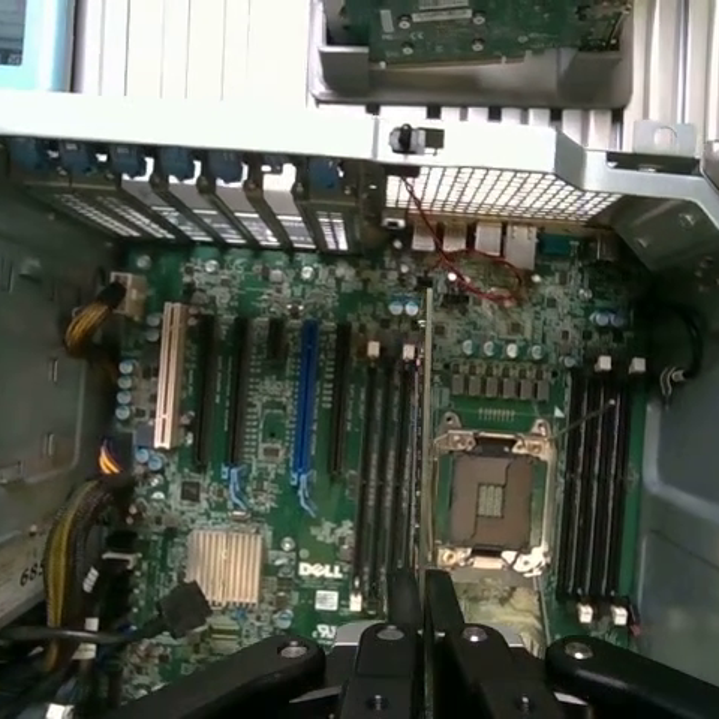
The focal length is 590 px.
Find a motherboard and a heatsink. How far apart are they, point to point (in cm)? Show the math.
Motherboard: pixel (268, 495), depth ~ 36.0 cm
Heatsink: pixel (223, 563), depth ~ 35.2 cm
Gap in the image plane ~ 4.8 cm
Depth gap = 36.0 - 35.2 = 0.8 cm
Straight-line distance = sqrt(gap in the image plane**2 + depth gap**2) = sqrt(4.8**2 + 0.8**2) = 4.9 cm
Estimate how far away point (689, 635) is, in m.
0.297
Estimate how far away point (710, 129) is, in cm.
38.2
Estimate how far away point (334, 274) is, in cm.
36.2
